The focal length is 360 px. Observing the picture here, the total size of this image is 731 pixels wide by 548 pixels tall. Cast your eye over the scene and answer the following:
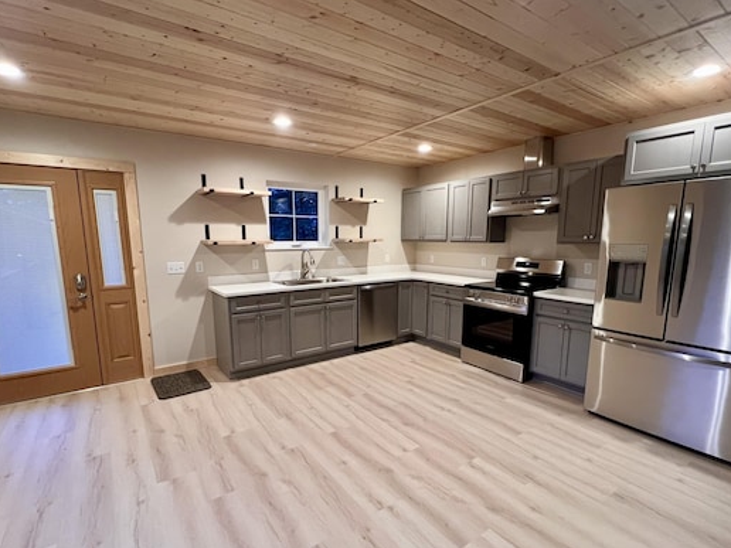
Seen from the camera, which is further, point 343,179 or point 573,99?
point 343,179

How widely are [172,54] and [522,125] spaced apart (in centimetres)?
305

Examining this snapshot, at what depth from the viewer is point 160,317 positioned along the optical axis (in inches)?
149

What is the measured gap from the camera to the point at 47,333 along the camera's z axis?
3244 mm

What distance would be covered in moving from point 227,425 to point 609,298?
3161 mm

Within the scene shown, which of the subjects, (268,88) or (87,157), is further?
(87,157)

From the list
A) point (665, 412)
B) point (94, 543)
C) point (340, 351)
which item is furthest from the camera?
point (340, 351)

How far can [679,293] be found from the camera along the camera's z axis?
253cm

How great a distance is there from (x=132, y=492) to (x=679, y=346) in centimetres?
365

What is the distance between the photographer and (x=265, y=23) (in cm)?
189

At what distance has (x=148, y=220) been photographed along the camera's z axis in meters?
3.66

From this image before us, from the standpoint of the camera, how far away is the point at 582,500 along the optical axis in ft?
6.63

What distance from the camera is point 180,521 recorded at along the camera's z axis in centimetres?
180

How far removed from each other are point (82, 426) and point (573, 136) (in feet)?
17.3

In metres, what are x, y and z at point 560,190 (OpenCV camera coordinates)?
(1.93, -0.82, 3.74)

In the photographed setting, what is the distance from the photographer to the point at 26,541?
5.45ft

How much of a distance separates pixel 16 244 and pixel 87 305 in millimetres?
736

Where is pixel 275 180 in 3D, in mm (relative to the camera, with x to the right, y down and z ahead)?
(-1103, -1115, 4441)

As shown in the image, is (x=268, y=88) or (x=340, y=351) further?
(x=340, y=351)

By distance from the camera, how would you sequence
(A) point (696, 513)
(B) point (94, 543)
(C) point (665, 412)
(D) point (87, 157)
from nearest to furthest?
(B) point (94, 543) < (A) point (696, 513) < (C) point (665, 412) < (D) point (87, 157)

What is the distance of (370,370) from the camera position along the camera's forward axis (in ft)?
13.1

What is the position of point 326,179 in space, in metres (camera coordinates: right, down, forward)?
(-0.53, -1.23, 4.84)

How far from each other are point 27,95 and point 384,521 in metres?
3.80
